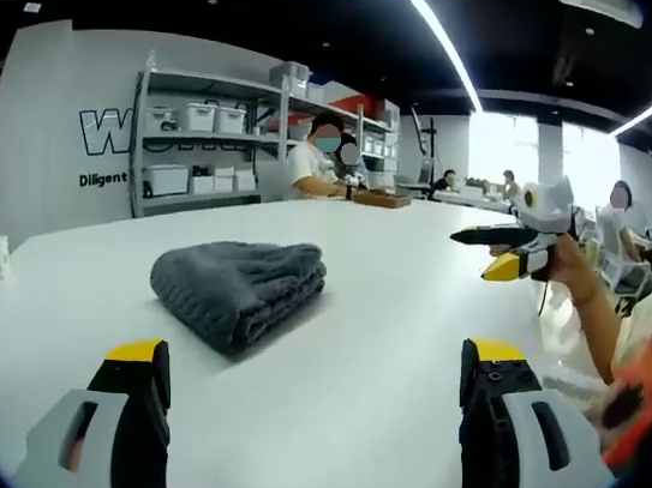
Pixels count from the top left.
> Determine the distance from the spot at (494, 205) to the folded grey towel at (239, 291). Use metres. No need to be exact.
3.13m
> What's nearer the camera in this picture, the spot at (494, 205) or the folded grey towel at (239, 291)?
the folded grey towel at (239, 291)
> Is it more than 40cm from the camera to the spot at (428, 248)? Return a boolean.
true
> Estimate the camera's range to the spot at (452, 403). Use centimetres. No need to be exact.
17cm
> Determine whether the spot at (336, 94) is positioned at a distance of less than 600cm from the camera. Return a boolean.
true
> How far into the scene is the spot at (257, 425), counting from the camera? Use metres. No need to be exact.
0.15m
